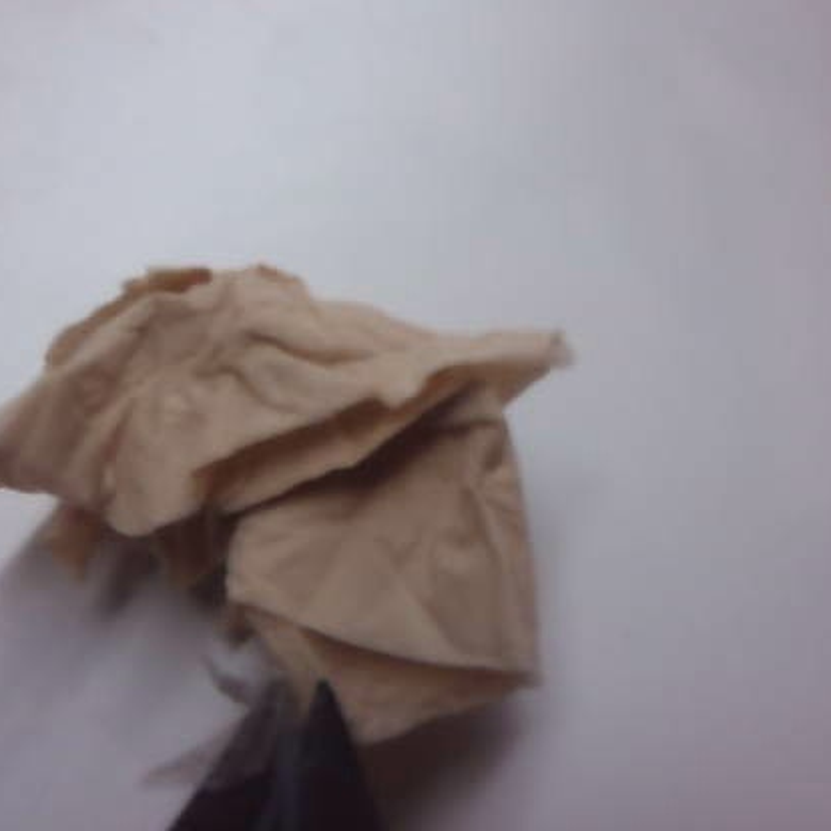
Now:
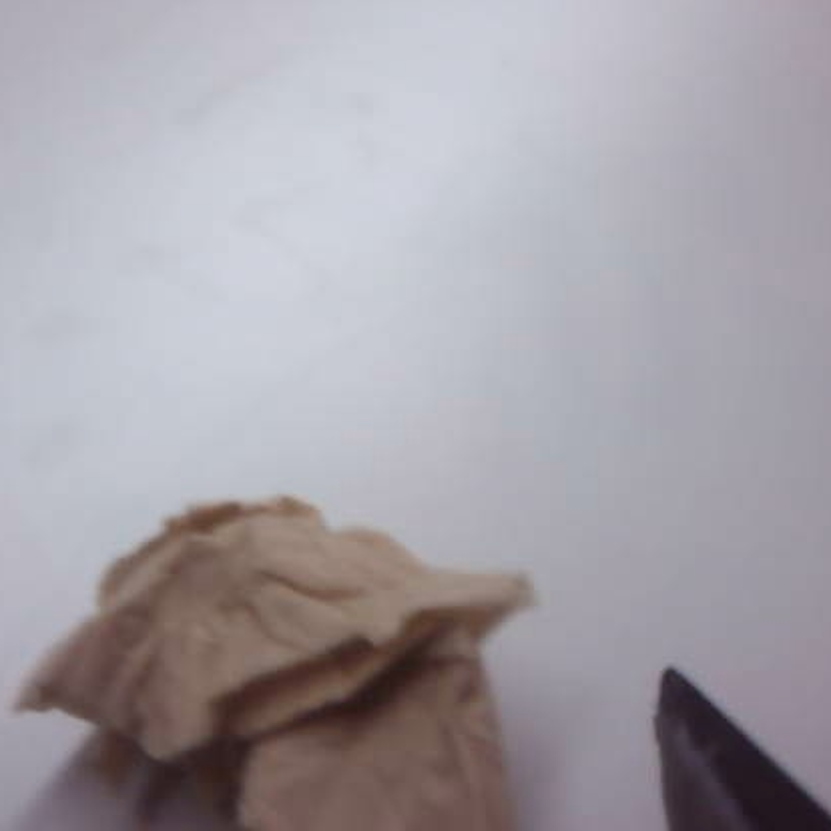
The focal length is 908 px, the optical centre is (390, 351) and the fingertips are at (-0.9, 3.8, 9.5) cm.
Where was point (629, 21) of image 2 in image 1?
out of view
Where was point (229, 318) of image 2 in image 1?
[170, 71]
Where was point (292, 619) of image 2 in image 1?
[288, 382]
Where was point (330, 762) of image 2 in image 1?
[333, 534]
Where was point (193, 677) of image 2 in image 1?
[170, 447]
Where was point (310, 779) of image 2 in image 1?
[310, 552]
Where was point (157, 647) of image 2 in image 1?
[125, 414]
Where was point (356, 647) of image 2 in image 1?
[368, 409]
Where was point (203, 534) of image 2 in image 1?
[174, 294]
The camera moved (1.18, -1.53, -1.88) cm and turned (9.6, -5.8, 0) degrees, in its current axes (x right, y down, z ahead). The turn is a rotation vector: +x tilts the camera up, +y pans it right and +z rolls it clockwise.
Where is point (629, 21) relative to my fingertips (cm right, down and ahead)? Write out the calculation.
Match in image 1: out of view, so can't triangulate
Depth ≈ 28.1 cm
Right of the camera = (x - centre x) * depth / focal length = (629 - 390) * 28.1 / 908 = 7.4 cm
Down from the camera = (y - centre y) * depth / focal length = (21 - 351) * 28.1 / 908 = -10.2 cm
Offset = (right, down, depth) - fingertips = (7.4, -10.2, 28.1) - (-0.9, 3.8, 9.5) = (8.3, -14.0, 18.6) cm
Is that point where the fingertips would close? no
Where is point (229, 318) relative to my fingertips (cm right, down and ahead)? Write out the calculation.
Match in image 1: (170, 71)
Lens distortion: small
With the camera's turn undone = (170, 71) rotated by (-9.6, 5.8, 0) degrees = (272, 235)
Parallax in y = 235 - 318 = -83 px
Pixels from centre = 235 - 351 = -116 px
Depth = (focal length * move down - pixels from centre * move ahead) / parallax = (908 * (-1.53) - (-116) * (-1.88)) / (-83) = (-1389.24 - 218.08) / (-83) = -1607.32 / (-83) = 19.4 cm
Right of the camera = (x - centre x) * depth / focal length = (229 - 390) * 19.4 / 908 = -3.4 cm
Down from the camera = (y - centre y) * depth / focal length = (318 - 351) * 19.4 / 908 = -0.7 cm
Offset = (right, down, depth) - fingertips = (-3.4, -0.7, 19.4) - (-0.9, 3.8, 9.5) = (-2.5, -4.5, 9.9) cm
Is that point where the fingertips would close? no
